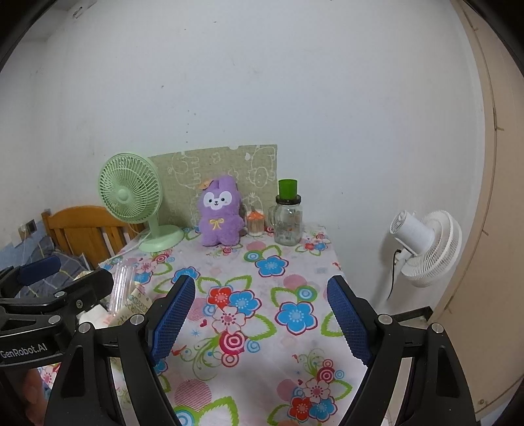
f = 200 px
Which side of the white fan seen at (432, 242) needs a block so the purple plush can't slide sideways into it, right or left, from the camera's view?
Left.
Turning the camera which way, left or right, would fail to move the white fan toward the centre of the frame?
Left.
